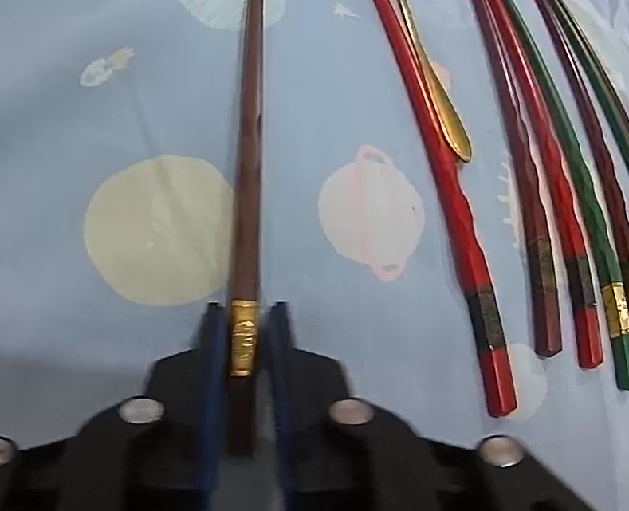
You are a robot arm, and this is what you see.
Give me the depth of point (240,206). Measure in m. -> 0.140 m.
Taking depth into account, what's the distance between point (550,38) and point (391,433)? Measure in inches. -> 8.7 in.
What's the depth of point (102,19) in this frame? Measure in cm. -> 15.0 cm.
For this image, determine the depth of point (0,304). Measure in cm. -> 11.1 cm.
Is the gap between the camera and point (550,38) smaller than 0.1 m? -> No.
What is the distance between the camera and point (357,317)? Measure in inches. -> 5.5 in.
